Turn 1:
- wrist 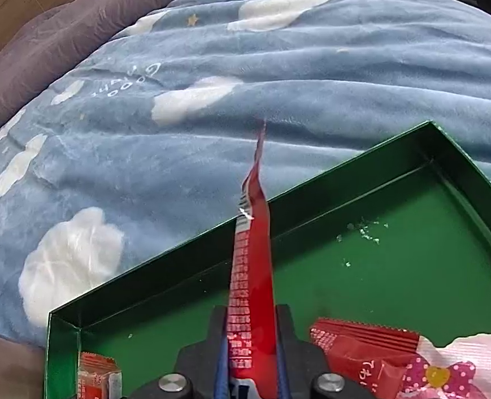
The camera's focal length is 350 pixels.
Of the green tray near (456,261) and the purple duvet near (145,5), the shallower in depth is the green tray.
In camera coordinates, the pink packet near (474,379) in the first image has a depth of 11 cm.
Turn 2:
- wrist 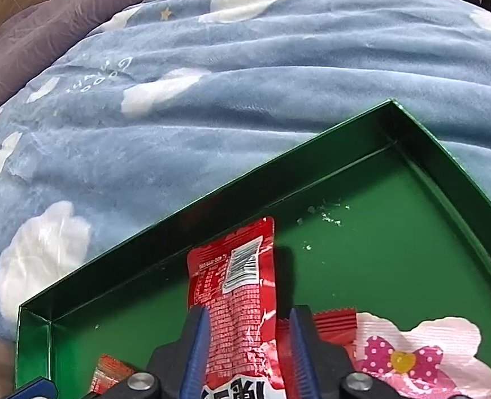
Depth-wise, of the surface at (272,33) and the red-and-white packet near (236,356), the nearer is the red-and-white packet near (236,356).
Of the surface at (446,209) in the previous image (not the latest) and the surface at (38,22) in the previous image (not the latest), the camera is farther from the surface at (38,22) in the previous image (not the latest).
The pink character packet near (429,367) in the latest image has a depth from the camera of 11 cm.
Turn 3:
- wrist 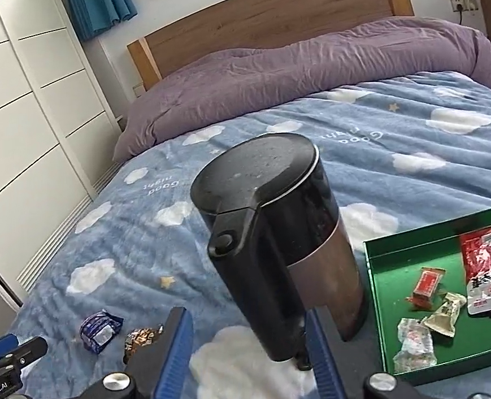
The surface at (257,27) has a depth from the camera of 170 cm.
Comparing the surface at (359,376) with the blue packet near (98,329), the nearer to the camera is the surface at (359,376).
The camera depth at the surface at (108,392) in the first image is 15 cm.
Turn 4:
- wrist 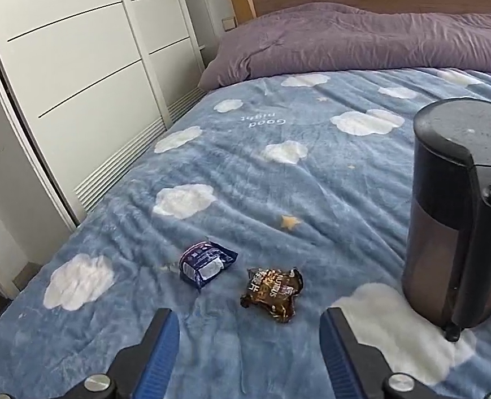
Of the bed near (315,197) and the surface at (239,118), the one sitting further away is the surface at (239,118).
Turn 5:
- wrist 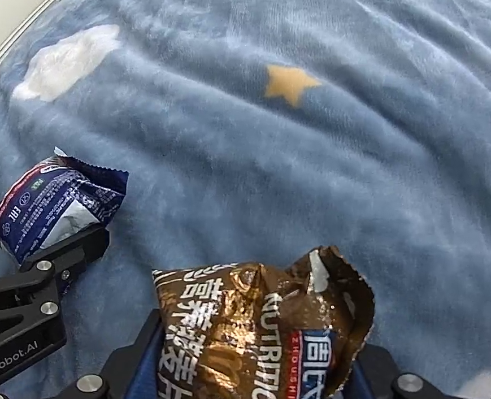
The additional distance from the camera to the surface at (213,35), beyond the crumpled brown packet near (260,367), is 15 cm.
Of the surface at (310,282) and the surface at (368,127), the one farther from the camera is the surface at (368,127).
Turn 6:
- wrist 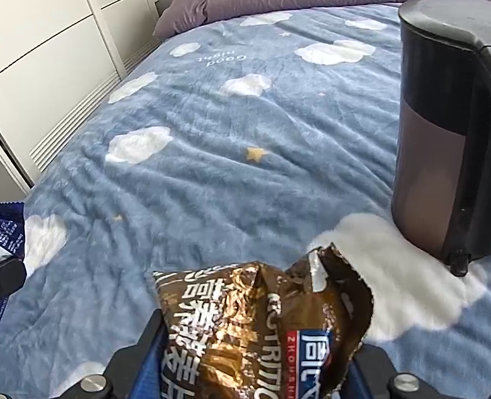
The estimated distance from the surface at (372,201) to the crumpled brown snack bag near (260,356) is 34 cm.
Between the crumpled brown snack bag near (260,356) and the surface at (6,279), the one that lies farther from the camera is the surface at (6,279).
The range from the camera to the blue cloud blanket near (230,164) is 50 cm.
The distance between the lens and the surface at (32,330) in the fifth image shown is 10 cm.
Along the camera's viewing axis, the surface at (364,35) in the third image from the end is 119 cm out.
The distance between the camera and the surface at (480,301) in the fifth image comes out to 11 cm.
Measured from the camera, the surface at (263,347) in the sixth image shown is 9 cm away.
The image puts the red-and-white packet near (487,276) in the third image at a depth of 34 cm.
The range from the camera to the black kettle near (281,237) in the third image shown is 30 cm.
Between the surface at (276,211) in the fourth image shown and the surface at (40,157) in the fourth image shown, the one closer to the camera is the surface at (276,211) in the fourth image shown.
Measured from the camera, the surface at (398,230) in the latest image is 36 cm away.
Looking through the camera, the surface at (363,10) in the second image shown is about 32 cm away.
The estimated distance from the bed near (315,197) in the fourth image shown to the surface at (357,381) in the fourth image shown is 53 cm.
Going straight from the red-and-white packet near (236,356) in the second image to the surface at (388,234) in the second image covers 10 cm.
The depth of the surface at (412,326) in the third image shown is 34 cm.
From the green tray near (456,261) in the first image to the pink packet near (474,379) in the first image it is 7 cm.
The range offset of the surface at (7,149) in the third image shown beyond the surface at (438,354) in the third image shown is 89 cm.
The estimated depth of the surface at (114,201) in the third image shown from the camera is 109 cm.
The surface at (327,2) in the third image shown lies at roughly 156 cm from the camera.
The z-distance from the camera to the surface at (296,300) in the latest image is 10 cm.
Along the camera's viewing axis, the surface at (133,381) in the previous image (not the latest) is 8 cm out.
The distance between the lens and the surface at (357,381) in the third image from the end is 8 cm.
